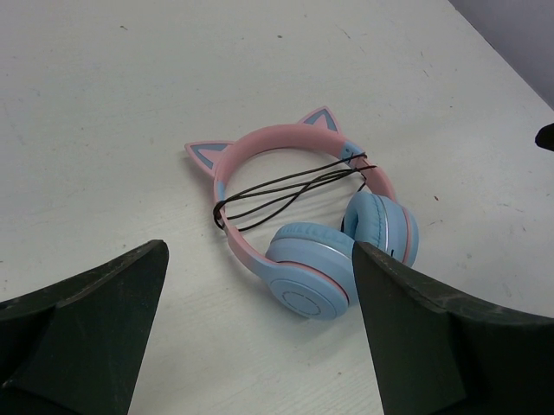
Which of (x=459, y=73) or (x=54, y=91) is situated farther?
(x=459, y=73)

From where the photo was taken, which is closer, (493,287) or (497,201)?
(493,287)

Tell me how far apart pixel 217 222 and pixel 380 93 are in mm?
311

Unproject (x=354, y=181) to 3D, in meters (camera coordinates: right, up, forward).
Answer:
(0.096, 0.033, 0.389)

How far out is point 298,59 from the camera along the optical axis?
0.47 metres

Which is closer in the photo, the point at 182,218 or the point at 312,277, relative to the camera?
the point at 312,277

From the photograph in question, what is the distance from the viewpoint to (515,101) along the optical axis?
53.6 centimetres

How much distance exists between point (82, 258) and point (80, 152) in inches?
4.35

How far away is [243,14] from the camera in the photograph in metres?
0.48

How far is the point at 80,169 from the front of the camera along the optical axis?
12.77 inches

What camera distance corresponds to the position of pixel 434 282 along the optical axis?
9.4 cm

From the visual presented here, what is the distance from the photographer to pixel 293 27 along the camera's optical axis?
1.630 feet

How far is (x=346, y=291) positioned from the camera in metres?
0.25

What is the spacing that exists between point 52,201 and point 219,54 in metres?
0.27

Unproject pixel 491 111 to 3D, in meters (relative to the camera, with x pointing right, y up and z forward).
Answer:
(0.335, 0.151, 0.509)

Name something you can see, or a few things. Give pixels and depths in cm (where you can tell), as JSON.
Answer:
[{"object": "thin black cable", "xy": [286, 186]}, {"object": "pink cat-ear headband", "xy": [277, 143], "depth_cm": 37.4}]

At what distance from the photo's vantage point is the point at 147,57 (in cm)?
40.8

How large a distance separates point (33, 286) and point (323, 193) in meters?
0.28
